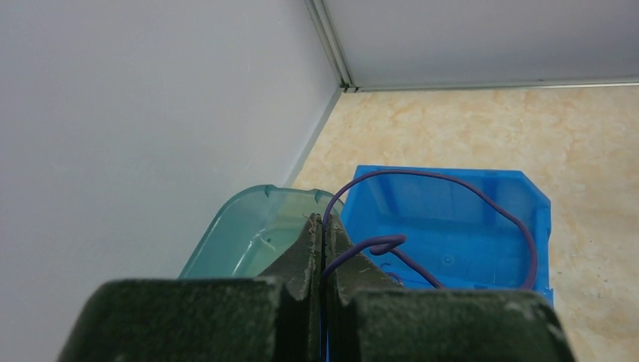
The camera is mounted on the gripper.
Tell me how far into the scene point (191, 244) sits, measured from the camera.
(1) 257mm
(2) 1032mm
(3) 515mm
(3) 515mm
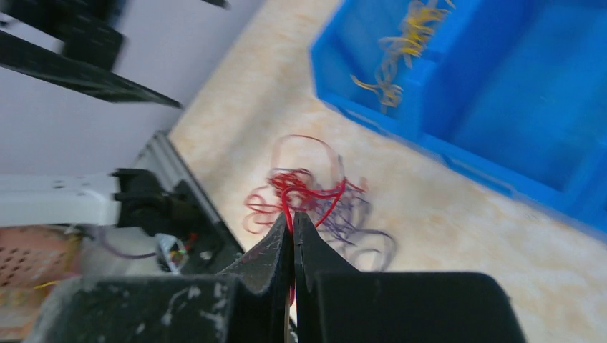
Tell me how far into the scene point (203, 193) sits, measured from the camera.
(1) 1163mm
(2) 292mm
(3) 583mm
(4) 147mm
(3) 583mm
